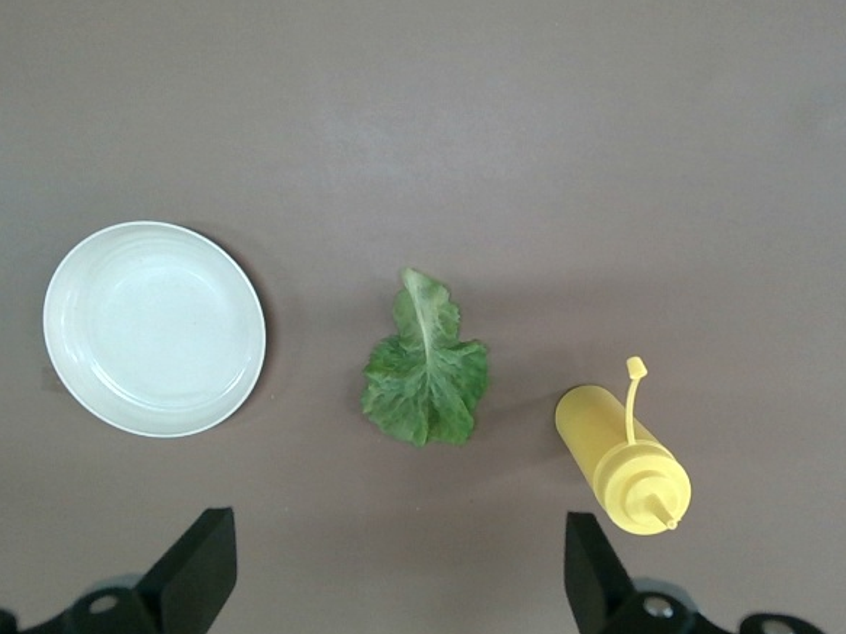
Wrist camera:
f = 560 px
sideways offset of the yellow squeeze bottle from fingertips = right by 15 cm
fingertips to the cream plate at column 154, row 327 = 44 cm
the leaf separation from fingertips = 36 cm
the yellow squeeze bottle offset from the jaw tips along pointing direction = 21 cm
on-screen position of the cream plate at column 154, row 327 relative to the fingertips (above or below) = above
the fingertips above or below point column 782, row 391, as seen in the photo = below
